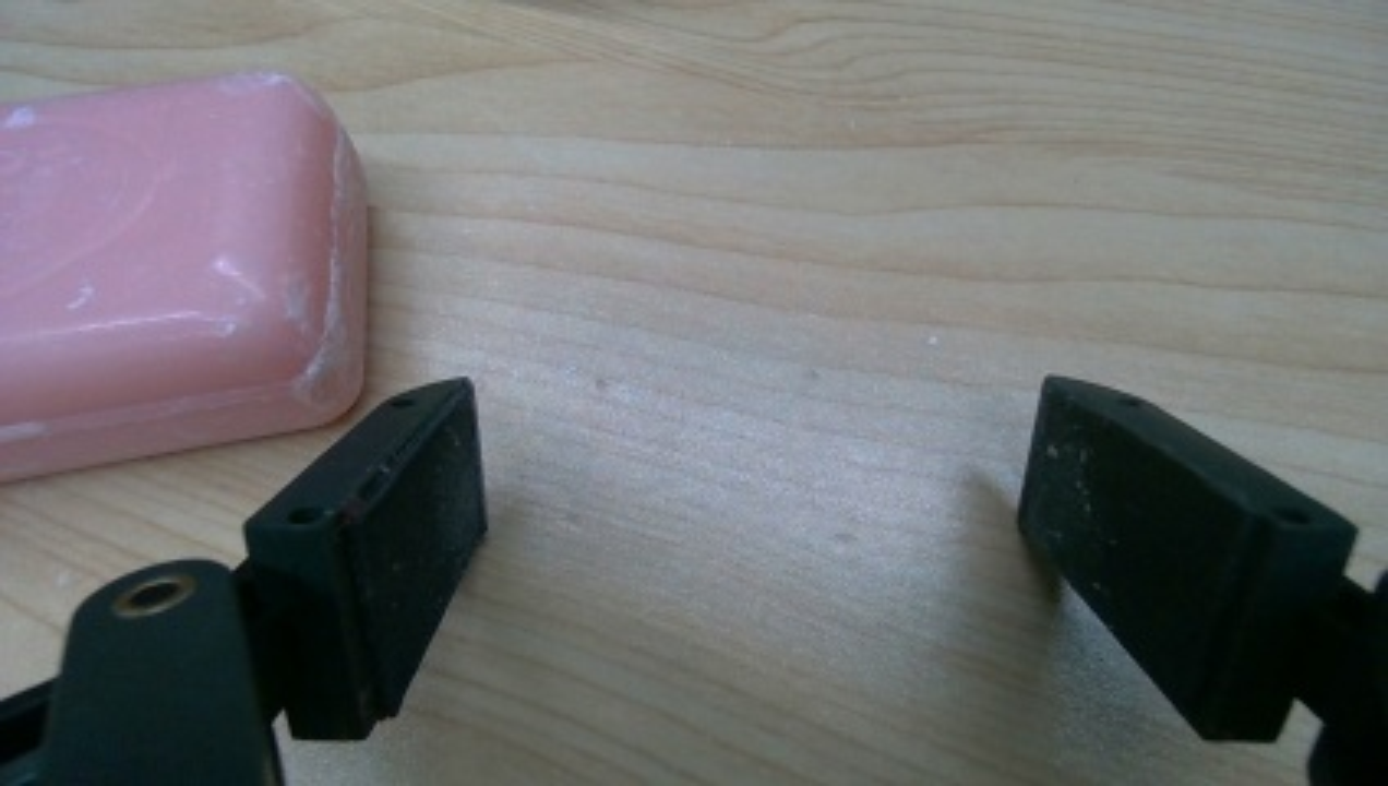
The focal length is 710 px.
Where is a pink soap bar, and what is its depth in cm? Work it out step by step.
Location: (184, 188)
Edge pixels: (150, 89), (197, 443)
Apparent span = sqrt((197 - 150)**2 + (443 - 89)**2) = 357 px
Real span ~ 5.2 cm
Depth = focal length * real span / apparent span = 710 * 5.2 / 357 = 10.3 cm
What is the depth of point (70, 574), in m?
0.100
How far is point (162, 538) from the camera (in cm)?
10.2
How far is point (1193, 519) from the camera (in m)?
0.065
